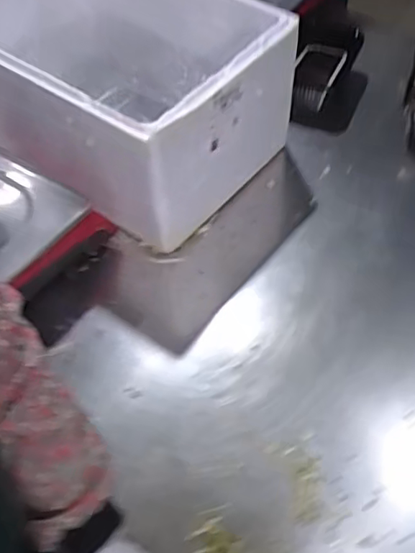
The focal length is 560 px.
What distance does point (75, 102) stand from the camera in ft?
2.326

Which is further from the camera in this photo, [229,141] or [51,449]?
[229,141]

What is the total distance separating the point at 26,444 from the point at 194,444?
256 millimetres

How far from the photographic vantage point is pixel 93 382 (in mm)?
720

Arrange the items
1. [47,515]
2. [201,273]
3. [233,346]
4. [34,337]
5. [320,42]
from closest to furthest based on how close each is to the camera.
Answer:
[47,515]
[34,337]
[233,346]
[201,273]
[320,42]

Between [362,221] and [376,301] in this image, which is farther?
[362,221]

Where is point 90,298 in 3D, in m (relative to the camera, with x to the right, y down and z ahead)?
(-0.162, 0.032, 0.786)

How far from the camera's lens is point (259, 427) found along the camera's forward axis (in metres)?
0.671

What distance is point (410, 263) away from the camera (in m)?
0.842

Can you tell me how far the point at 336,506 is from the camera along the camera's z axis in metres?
0.617

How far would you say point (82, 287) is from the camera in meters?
0.791

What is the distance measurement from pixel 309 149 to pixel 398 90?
310 mm

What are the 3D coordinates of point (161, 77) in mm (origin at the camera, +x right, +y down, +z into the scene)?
(-73, -317, 927)

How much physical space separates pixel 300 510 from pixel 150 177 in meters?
0.434

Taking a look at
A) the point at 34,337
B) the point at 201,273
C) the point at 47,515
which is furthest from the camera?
the point at 201,273

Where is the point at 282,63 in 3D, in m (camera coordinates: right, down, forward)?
(0.104, -0.293, 0.797)

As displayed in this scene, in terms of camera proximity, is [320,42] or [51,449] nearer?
[51,449]

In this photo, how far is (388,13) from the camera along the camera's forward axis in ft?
4.037

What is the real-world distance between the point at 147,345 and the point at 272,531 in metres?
0.284

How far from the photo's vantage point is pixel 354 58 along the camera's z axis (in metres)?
1.087

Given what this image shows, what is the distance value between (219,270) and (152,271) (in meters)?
0.098

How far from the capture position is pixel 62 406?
497 mm

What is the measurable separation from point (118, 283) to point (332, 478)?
395 mm
